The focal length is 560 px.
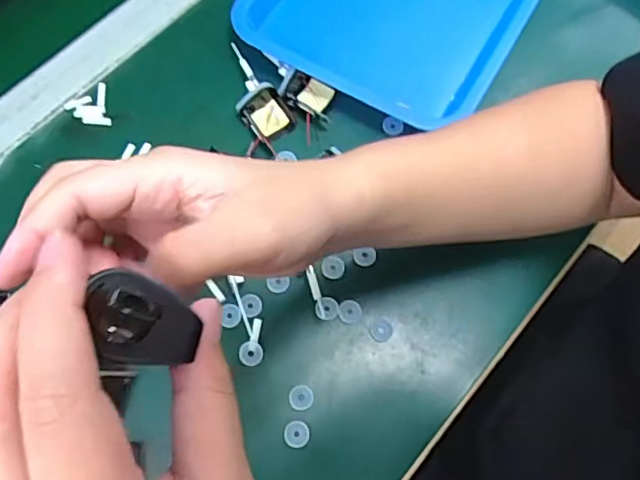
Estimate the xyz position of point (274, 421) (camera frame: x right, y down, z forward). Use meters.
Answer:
(-0.032, 0.130, 0.398)

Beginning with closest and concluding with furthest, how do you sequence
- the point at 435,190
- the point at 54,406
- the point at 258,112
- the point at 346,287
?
the point at 54,406 < the point at 435,190 < the point at 346,287 < the point at 258,112

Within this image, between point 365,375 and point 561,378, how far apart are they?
0.442 ft

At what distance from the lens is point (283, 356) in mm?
407

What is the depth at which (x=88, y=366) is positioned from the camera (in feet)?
0.45

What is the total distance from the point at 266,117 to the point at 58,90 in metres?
0.18

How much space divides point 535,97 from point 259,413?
286 millimetres

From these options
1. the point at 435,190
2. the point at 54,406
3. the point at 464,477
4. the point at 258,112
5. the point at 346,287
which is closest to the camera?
the point at 54,406

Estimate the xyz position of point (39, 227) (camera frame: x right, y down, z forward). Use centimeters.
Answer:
(-11.0, -0.5, 21.5)

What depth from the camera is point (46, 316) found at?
137 millimetres

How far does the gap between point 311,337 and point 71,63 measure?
31.7 centimetres

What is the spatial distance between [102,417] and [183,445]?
41mm

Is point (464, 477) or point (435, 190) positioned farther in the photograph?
point (464, 477)

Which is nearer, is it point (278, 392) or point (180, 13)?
point (278, 392)

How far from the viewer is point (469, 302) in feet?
1.40

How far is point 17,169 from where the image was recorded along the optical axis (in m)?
0.45

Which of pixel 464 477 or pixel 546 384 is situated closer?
pixel 546 384

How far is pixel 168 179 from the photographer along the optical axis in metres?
0.24

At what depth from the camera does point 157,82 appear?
0.48 meters

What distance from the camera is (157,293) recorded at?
16.3 cm

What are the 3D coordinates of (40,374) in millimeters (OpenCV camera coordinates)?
(-67, 32, 131)

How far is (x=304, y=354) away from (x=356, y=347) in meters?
0.04

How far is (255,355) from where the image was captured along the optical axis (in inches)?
15.86
